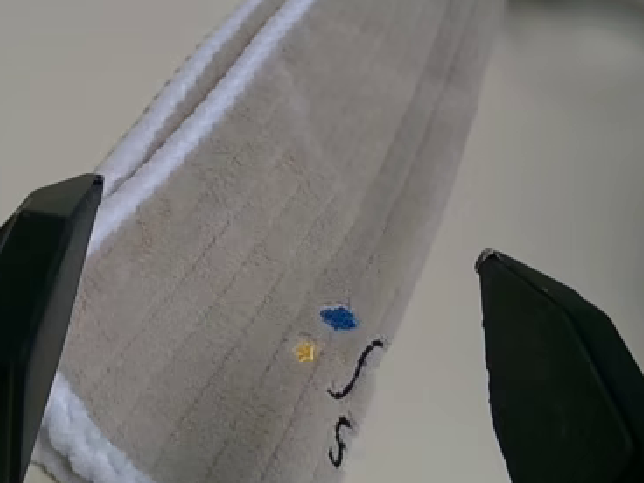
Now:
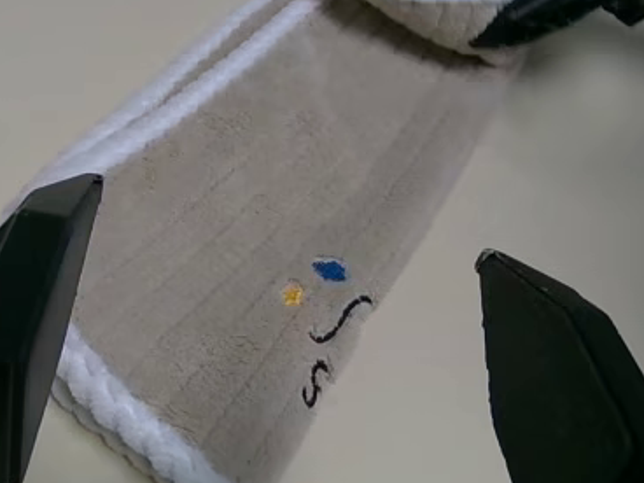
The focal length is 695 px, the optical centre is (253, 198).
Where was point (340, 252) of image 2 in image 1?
[346, 297]
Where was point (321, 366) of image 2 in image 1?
[343, 422]
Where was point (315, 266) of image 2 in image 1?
[324, 316]
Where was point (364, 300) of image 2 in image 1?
[376, 344]
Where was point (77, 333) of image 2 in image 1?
[94, 426]
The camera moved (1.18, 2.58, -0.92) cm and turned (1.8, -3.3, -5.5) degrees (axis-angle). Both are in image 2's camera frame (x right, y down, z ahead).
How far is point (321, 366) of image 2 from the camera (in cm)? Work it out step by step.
Same point in image 1: (343, 422)
Lens distortion: small
Corrected for the turn = (343, 422) rotated by (-1.8, 3.3, 5.5) degrees = (362, 458)
Parallax in y = 458 - 366 = 92 px
Pixels from centre = 458 - 198 = 260 px
Depth = (focal length * move down - pixels from centre * move ahead) / parallax = (695 * 2.58 - 260 * (-0.92)) / 92 = (1793.1 - (-239.2)) / 92 = 2032.3 / 92 = 22.1 cm
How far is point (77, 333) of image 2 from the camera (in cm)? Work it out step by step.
Same point in image 1: (94, 426)
Lens distortion: small
Corrected for the turn = (94, 426) rotated by (-1.8, 3.3, 5.5) degrees = (112, 433)
Parallax in y = 433 - 333 = 100 px
Pixels from centre = 433 - 198 = 235 px
Depth = (focal length * move down - pixels from centre * move ahead) / parallax = (695 * 2.58 - 235 * (-0.92)) / 100 = (1793.1 - (-216.2)) / 100 = 2009.3 / 100 = 20.1 cm
